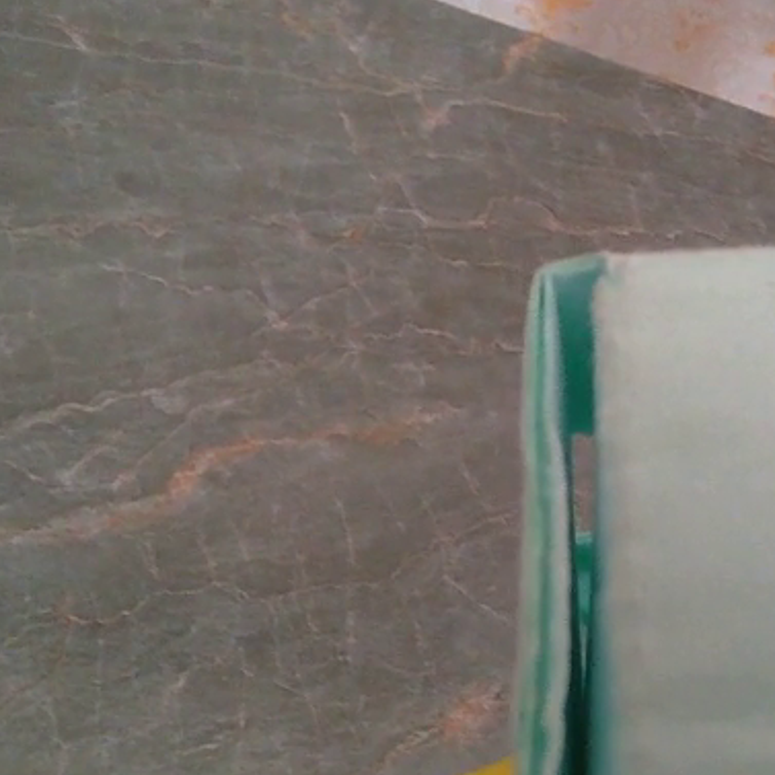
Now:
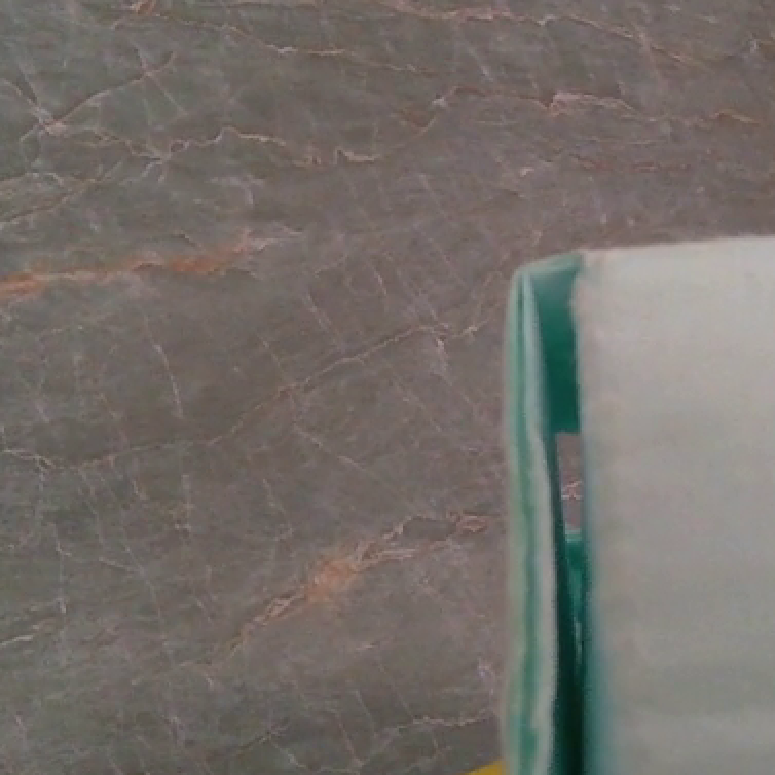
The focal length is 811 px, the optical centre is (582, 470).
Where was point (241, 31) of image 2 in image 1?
[425, 249]
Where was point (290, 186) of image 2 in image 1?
[455, 371]
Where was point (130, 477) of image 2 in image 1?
[306, 612]
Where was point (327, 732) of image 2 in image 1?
out of view
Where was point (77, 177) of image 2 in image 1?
[291, 363]
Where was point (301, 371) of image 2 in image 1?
[453, 527]
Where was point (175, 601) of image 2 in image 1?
[332, 724]
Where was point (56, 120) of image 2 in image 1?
[281, 319]
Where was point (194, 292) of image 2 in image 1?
[371, 457]
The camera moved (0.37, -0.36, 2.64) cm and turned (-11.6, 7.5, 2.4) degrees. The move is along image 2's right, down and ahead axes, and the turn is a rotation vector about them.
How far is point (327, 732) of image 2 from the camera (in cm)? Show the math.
Same point in image 1: out of view, so can't triangulate
Depth ≈ 21.3 cm
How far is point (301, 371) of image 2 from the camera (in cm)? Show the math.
Same point in image 1: (453, 527)
Lens distortion: small
With the camera's turn undone = (453, 527) rotated by (11.6, -7.5, -2.4) degrees = (339, 369)
Disparity in x = 339 - 301 = 38 px
Pixels from centre = 339 - 582 = -243 px
Depth = (focal length * move right - pixels from centre * move ahead) / disparity = (811 * 0.37 - (-243) * 2.64) / 38 = (300.07 - (-641.52)) / 38 = 941.59 / 38 = 24.8 cm
